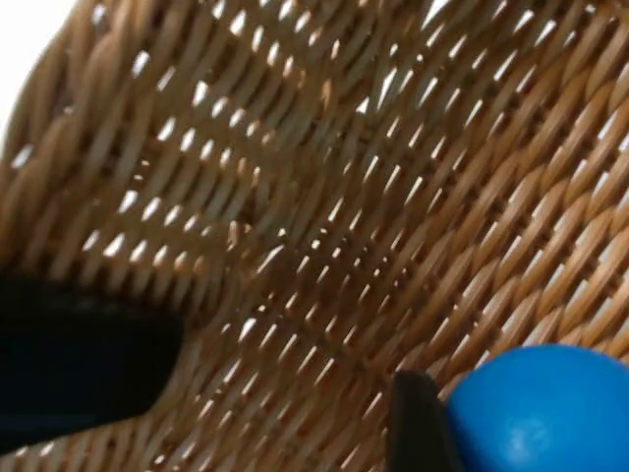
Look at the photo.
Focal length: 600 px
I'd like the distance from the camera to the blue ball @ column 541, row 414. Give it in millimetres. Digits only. 95
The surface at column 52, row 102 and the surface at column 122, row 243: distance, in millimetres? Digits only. 27
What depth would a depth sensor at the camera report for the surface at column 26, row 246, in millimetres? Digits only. 101
